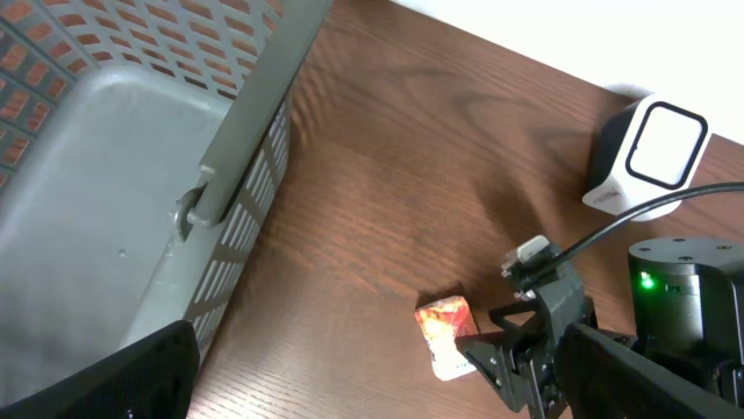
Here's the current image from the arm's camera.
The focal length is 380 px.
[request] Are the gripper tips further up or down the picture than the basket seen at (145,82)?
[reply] Down.
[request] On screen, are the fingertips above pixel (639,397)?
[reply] Yes.
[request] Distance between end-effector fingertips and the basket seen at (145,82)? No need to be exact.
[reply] Roughly 44 centimetres.
